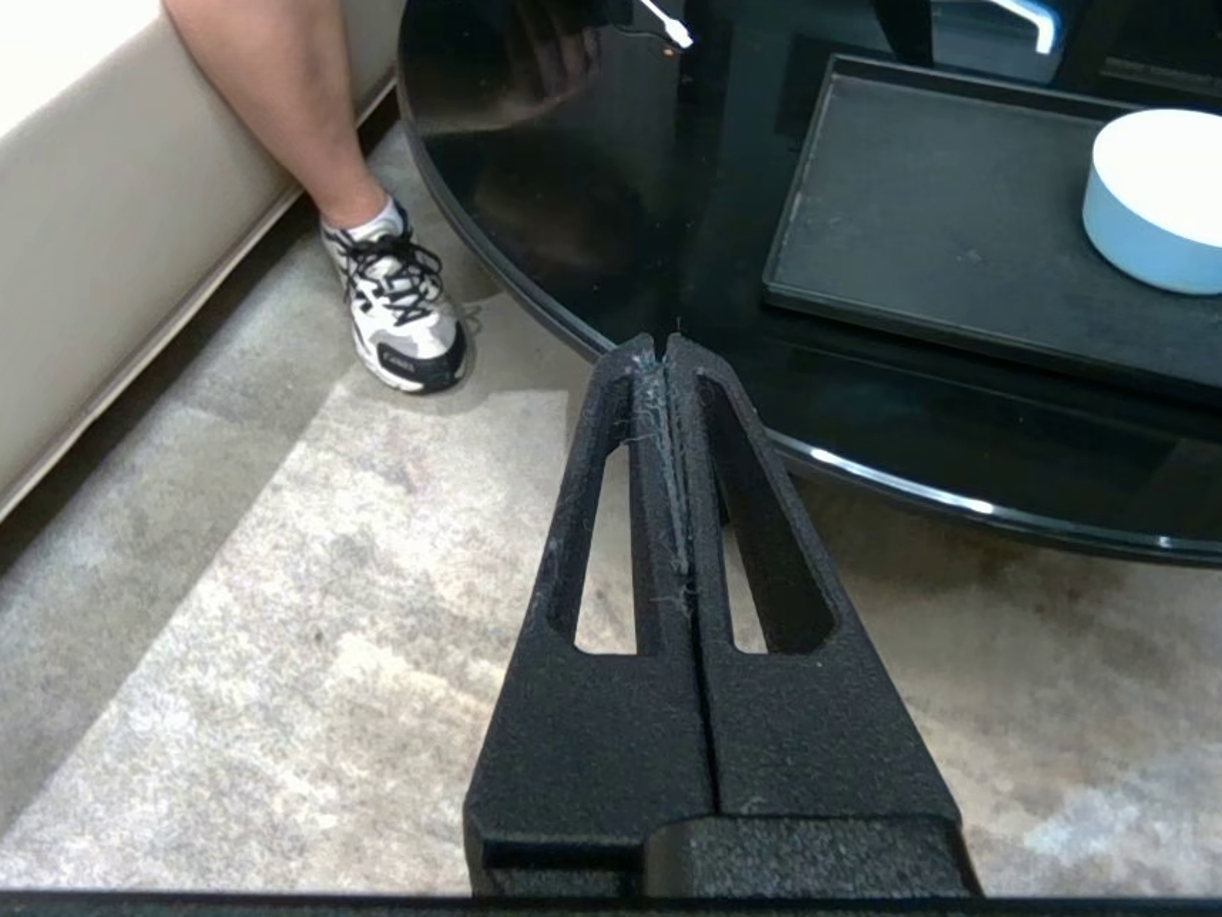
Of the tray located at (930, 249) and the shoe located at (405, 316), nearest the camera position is the tray.
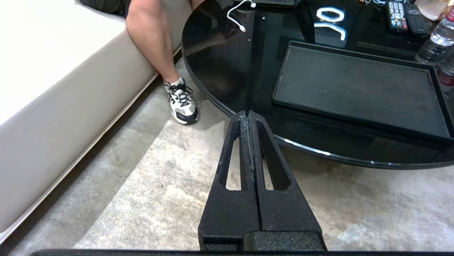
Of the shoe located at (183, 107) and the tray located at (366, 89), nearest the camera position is the tray.
